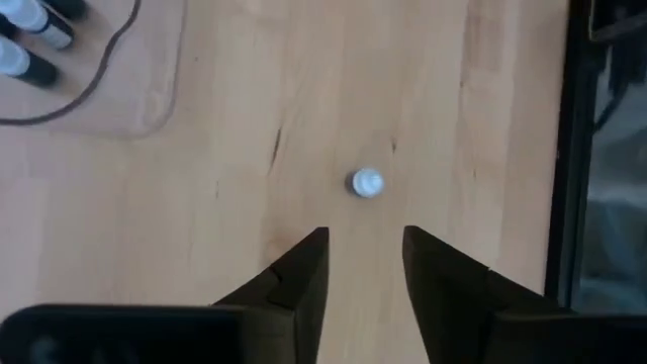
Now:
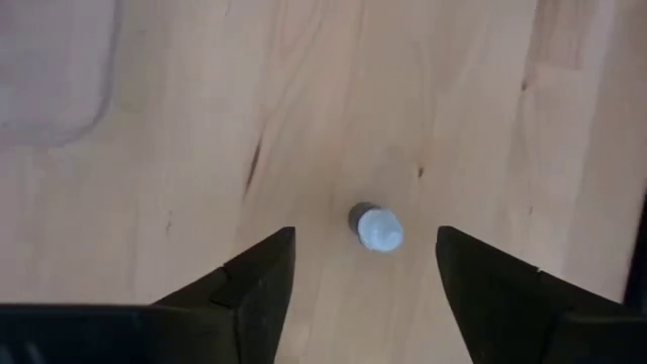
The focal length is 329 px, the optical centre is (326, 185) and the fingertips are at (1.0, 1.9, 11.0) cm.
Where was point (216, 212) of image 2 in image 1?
[250, 184]
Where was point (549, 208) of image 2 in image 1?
[487, 172]
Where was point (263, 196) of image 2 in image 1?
[284, 171]
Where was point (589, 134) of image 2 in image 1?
[510, 118]
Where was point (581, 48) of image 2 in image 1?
[499, 56]
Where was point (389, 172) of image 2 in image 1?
[372, 148]
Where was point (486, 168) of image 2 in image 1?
[440, 144]
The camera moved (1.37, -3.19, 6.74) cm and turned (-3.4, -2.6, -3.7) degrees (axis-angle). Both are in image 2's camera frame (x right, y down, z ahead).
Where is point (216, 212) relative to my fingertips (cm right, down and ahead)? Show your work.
Match in image 1: (250, 184)
Lens distortion: small
With the camera's turn undone = (250, 184) rotated by (3.4, 2.6, 3.7) degrees = (266, 160)
Disparity in y = 160 - 212 = -52 px
Pixels from centre = 160 - 185 = -25 px
Depth = (focal length · move down - pixels from centre · move ahead) / disparity = (329 · (-3.19) - (-25) · 6.74) / (-52) = (-1049.51 - (-168.5)) / (-52) = -881.01 / (-52) = 16.9 cm
Right of the camera = (x - centre x) · depth / focal length = (216 - 326) · 16.9 / 329 = -5.7 cm
Down from the camera = (y - centre y) · depth / focal length = (212 - 185) · 16.9 / 329 = 1.4 cm
From the fingertips = (right, down, depth) - fingertips = (-5.7, 1.4, 16.9) - (1.0, 1.9, 11.0) = (-6.7, -0.5, 5.9) cm
Is that point where the fingertips would close? no
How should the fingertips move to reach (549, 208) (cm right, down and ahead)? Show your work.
Match in image 1: (487, 172)
Lens distortion: small
With the camera's turn undone = (487, 172) rotated by (3.4, 2.6, 3.7) degrees = (508, 163)
Disparity in y = 163 - 208 = -45 px
Pixels from centre = 163 - 185 = -22 px
Depth = (focal length · move down - pixels from centre · move ahead) / disparity = (329 · (-3.19) - (-22) · 6.74) / (-45) = (-1049.51 - (-148.28)) / (-45) = -901.23 / (-45) = 20.0 cm
Right of the camera ≈ 13.7 cm
Down from the camera ≈ 1.5 cm
From the fingertips = (right, down, depth) - fingertips = (13.7, 1.5, 20.0) - (1.0, 1.9, 11.0) = (12.7, -0.4, 9.0) cm
Is that point where the fingertips would close? no
